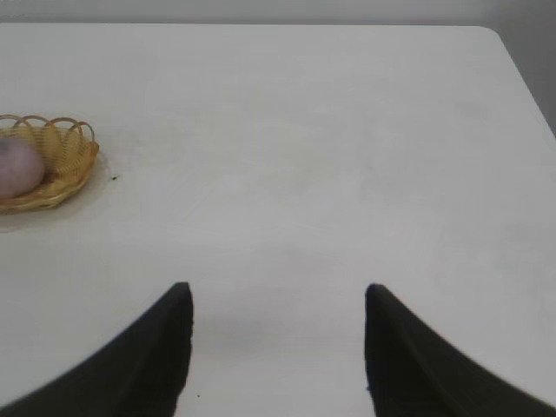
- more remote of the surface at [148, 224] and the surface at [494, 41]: the surface at [494, 41]
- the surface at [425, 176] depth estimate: 0.450 m
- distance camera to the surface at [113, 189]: 0.441 m
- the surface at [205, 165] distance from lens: 0.462 m
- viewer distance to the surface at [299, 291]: 0.367 m
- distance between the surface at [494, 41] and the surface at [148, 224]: 0.518 m
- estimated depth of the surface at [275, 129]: 0.495 m
